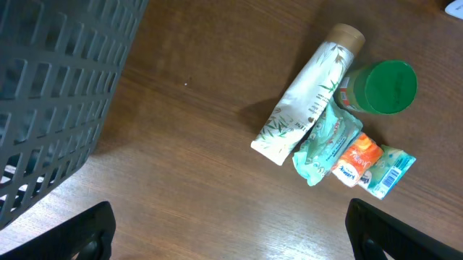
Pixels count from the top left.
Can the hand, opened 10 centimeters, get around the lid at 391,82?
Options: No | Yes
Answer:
Yes
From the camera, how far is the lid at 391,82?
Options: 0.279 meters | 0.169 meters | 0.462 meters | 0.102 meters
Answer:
0.279 meters
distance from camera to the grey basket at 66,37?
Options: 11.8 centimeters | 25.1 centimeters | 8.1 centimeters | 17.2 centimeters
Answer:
17.2 centimeters
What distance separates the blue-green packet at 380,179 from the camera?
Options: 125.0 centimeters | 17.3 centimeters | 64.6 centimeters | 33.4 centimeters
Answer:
33.4 centimeters
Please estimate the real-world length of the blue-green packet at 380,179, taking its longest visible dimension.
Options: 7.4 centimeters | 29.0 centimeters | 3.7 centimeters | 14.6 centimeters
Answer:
7.4 centimeters
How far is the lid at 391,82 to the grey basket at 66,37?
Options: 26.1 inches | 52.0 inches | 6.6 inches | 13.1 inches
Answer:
13.1 inches
